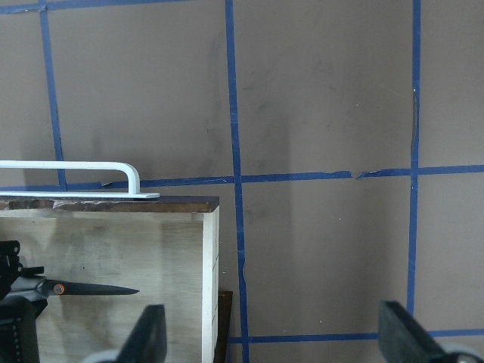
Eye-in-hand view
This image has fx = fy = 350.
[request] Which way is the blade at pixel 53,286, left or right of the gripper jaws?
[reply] left
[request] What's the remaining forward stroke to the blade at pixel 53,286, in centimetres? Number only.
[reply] 20.4
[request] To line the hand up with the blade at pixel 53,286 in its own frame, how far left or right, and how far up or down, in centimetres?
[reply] left 21.4 / down 7.2
